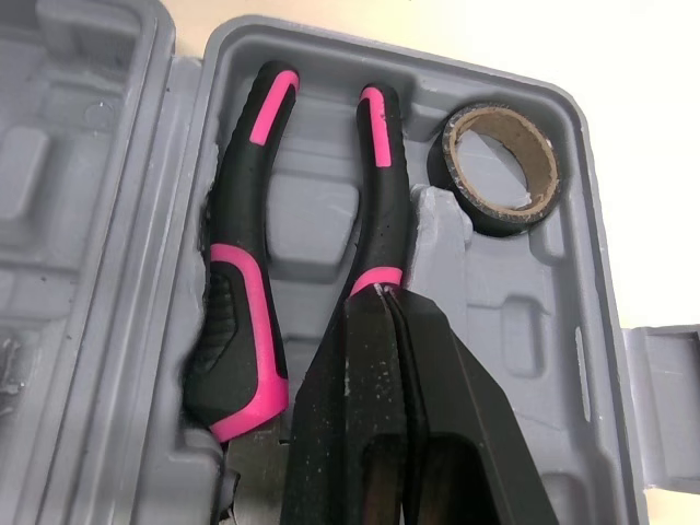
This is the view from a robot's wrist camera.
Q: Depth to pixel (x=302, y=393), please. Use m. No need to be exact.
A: 0.07 metres.
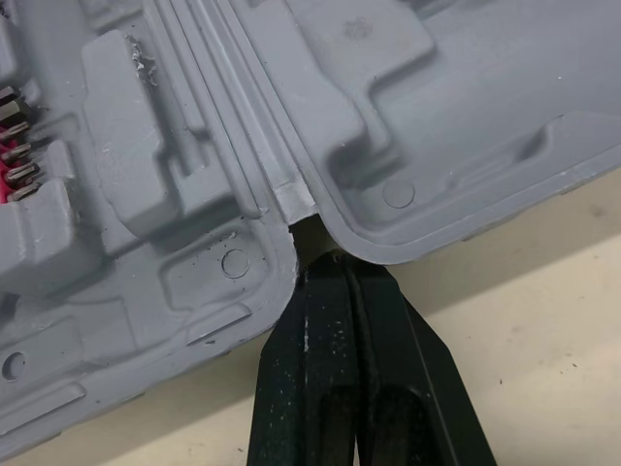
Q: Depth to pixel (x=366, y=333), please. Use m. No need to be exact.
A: 0.07 metres.
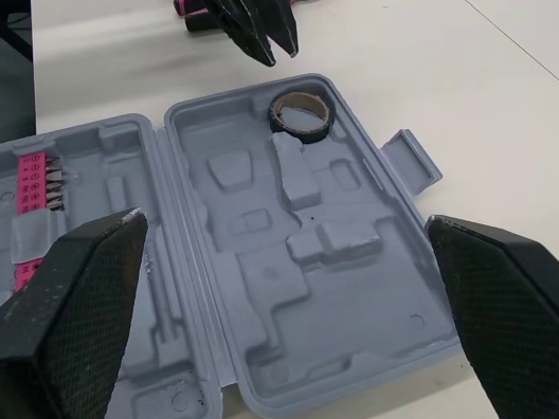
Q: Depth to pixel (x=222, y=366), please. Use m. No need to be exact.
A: 0.18 metres.
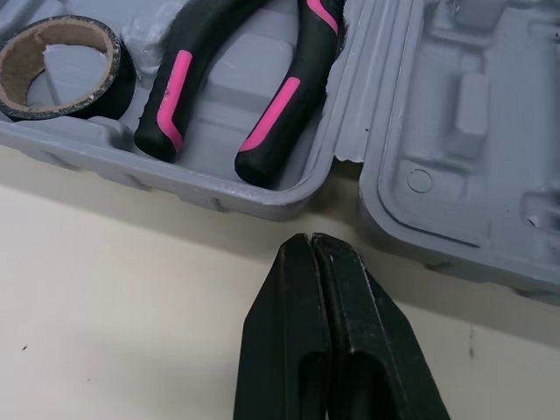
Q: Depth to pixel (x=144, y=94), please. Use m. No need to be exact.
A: 0.12 metres.
